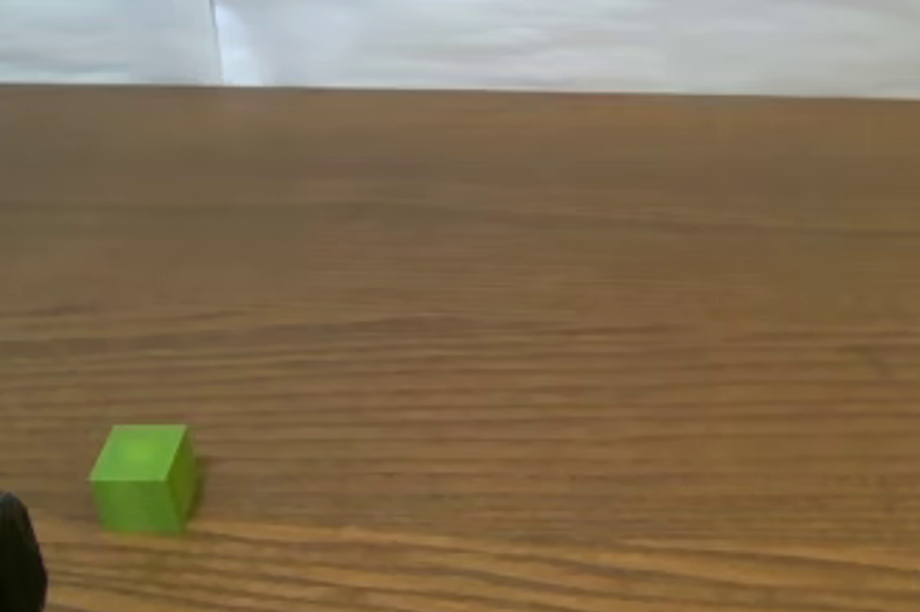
**Is the fingertip distance to the green cube shorter than 0.5 m?
A) Yes B) No**
A)

